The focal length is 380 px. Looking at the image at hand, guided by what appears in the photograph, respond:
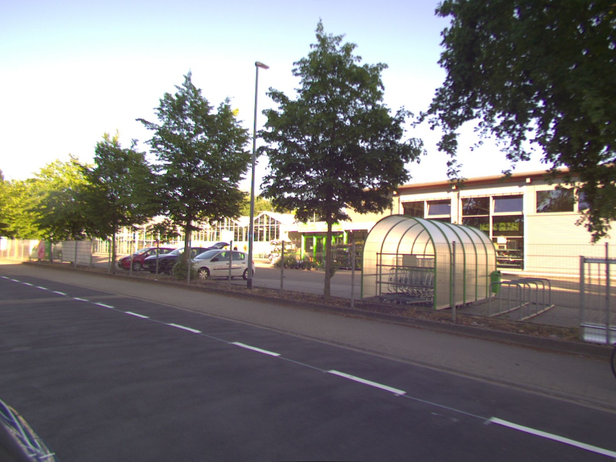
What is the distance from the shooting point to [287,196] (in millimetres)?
12039

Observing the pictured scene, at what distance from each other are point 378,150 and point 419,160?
184cm

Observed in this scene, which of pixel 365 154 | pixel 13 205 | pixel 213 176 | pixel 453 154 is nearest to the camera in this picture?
pixel 453 154

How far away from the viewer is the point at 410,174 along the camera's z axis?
10.1m

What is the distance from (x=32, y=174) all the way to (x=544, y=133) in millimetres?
34769

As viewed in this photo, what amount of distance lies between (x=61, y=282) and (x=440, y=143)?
17.0 metres

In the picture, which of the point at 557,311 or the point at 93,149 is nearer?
the point at 557,311

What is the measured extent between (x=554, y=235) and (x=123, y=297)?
24.6 m

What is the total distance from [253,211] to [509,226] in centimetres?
3938

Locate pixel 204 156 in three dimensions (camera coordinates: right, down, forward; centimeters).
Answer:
(-365, -256, 1370)

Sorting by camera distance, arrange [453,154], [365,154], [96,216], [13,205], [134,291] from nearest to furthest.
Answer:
1. [453,154]
2. [365,154]
3. [134,291]
4. [96,216]
5. [13,205]

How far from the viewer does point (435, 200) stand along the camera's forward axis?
30.0 m

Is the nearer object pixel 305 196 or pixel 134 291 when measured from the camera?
pixel 305 196

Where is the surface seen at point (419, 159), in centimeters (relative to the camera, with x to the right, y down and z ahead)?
(313, -194, 1062)

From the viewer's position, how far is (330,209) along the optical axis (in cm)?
1054

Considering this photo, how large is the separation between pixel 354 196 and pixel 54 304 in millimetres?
8337

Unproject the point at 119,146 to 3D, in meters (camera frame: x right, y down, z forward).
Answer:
(-10.09, -4.41, 20.99)

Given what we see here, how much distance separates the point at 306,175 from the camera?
10.6 m

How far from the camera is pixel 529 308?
36.2 ft

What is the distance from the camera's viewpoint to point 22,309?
8.90 metres

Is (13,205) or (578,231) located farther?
(13,205)

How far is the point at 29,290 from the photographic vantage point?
42.7ft

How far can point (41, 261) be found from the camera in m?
30.4
